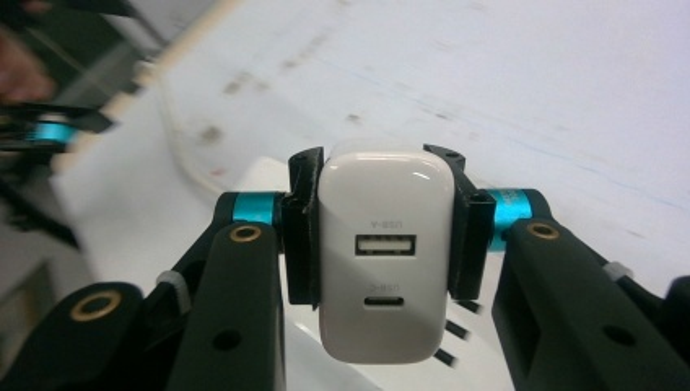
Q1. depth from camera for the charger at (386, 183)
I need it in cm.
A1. 8

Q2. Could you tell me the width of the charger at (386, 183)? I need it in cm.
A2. 3

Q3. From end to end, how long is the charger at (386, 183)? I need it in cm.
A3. 6

